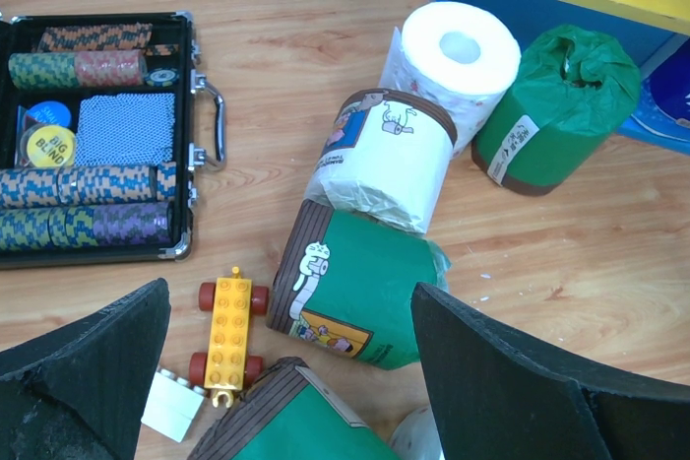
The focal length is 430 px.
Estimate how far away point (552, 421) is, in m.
0.072
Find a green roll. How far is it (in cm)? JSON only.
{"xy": [569, 102], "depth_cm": 35.6}
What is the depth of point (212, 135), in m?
0.473
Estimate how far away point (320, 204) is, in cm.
35.1
